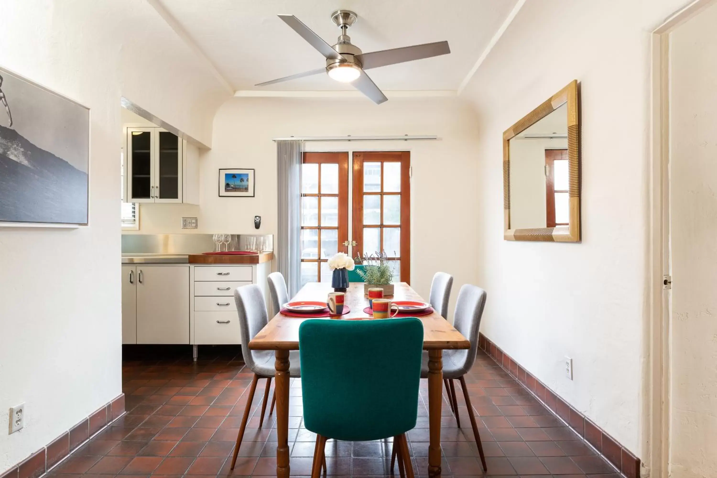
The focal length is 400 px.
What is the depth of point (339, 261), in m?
2.52
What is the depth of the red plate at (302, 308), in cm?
216.8
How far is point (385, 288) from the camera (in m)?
2.61
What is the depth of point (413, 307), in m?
2.17
